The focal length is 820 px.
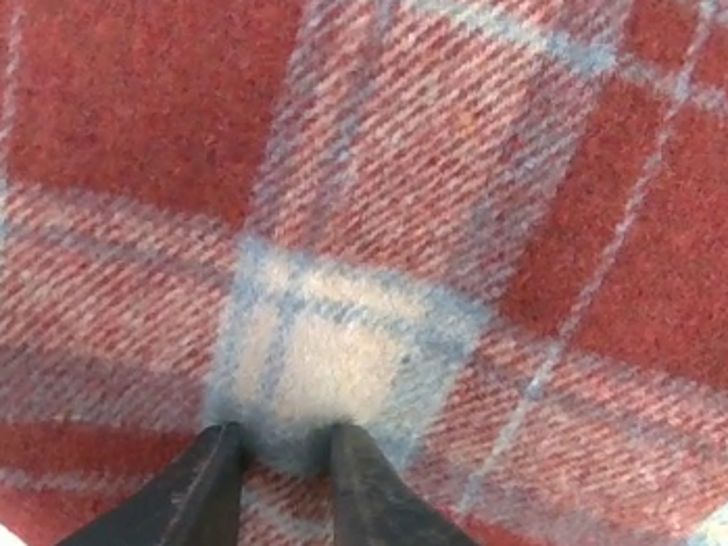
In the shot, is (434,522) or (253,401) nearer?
(434,522)

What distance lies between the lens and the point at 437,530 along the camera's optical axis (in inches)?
3.60

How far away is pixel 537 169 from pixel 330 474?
0.184 ft

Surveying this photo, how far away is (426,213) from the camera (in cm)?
12.5

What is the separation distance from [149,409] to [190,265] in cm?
2.5

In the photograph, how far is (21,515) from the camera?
0.13 meters

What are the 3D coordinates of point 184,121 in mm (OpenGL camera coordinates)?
(-26, 22, -118)

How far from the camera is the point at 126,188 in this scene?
12.0 cm

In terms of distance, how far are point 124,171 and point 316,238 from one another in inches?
1.18

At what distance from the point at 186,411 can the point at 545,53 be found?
7.8 centimetres

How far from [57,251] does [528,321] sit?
7.4 centimetres

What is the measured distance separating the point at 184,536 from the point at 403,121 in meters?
0.07

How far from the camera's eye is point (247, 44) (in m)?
0.12

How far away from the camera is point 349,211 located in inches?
4.87

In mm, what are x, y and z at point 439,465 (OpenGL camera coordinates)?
(12, -33, -136)

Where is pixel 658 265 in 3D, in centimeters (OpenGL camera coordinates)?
(4.6, 0.1, -13.1)

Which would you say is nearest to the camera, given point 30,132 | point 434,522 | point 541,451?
point 434,522

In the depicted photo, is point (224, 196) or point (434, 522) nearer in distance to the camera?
point (434, 522)

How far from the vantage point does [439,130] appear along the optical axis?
12.2 cm

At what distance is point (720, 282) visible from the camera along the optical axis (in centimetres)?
13.3

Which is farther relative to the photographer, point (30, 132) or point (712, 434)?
point (712, 434)

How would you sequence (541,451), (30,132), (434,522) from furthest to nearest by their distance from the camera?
(541,451) → (30,132) → (434,522)

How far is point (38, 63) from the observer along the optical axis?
0.11 metres
